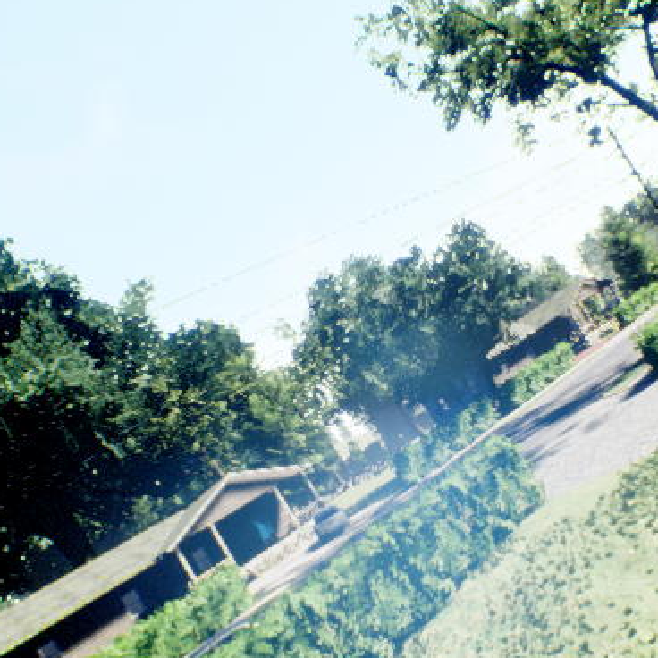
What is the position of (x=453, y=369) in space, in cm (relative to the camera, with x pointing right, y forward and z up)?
(933, 4150, -313)

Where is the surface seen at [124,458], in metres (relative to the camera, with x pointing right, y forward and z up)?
(-18.44, 54.54, -12.31)

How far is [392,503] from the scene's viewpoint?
101ft

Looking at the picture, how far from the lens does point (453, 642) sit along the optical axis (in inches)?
349

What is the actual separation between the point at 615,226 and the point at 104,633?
61.5 metres

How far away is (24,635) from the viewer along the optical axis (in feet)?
108

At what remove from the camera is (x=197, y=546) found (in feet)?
132

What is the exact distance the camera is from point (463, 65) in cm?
2943

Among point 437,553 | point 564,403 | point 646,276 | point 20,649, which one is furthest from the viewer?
point 646,276

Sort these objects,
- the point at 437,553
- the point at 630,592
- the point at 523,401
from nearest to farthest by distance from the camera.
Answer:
1. the point at 630,592
2. the point at 437,553
3. the point at 523,401

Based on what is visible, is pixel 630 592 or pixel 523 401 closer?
pixel 630 592

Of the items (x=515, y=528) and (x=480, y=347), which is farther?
(x=480, y=347)

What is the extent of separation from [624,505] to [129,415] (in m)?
50.7

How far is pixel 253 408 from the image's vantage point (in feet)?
218

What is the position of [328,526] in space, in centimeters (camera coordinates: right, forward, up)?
(2, 3139, -1126)

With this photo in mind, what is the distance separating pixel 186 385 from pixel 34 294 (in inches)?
718

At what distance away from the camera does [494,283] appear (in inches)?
1575

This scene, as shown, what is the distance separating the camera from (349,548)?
11.3 meters

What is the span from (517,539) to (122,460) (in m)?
47.6

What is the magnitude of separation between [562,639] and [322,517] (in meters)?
27.4

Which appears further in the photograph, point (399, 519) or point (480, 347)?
point (480, 347)

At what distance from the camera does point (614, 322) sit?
58.9 m

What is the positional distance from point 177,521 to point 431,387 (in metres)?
21.8
